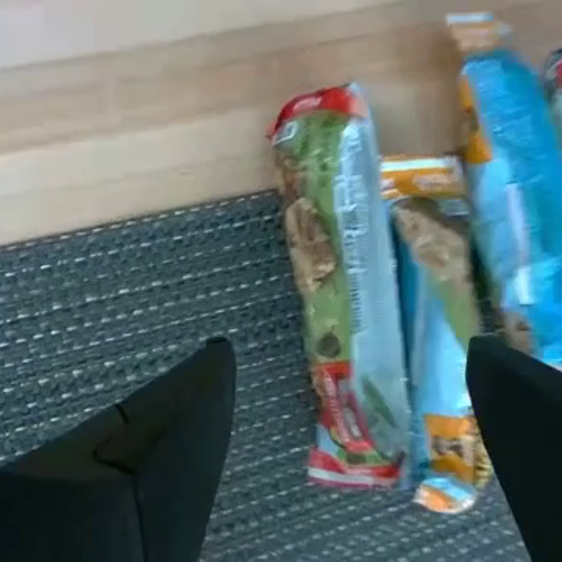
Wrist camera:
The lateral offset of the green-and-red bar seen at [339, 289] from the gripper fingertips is 0.3cm left.
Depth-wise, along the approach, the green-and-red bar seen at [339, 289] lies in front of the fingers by 4.9cm.
